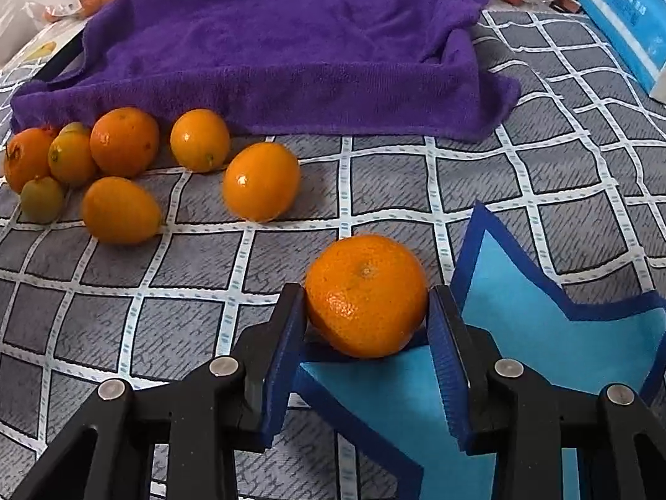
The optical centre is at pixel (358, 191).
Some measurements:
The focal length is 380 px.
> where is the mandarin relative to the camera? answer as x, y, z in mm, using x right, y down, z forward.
(0, 26, 102)
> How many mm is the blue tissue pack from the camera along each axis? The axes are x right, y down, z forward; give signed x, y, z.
(208, -115, 196)
